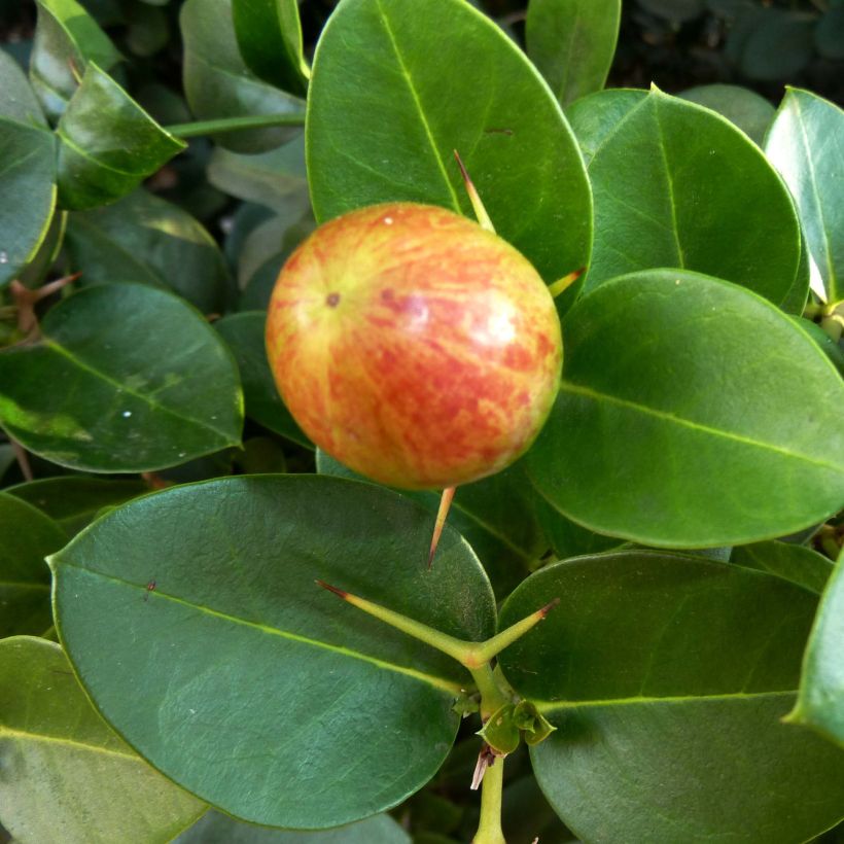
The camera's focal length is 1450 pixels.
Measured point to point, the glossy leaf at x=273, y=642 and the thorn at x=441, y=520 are 2.7 cm apart.
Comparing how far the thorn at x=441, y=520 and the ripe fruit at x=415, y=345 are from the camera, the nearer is the ripe fruit.
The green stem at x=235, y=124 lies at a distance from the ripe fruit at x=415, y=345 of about 9.8 cm.
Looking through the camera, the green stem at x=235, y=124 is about 21.9 cm away.
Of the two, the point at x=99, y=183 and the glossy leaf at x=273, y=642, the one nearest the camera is the glossy leaf at x=273, y=642.
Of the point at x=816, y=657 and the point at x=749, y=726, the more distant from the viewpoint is the point at x=749, y=726.
